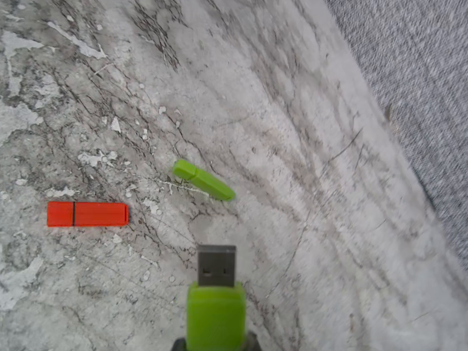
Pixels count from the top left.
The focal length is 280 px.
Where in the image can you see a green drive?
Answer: (215, 330)
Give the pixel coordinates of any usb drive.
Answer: (99, 214)
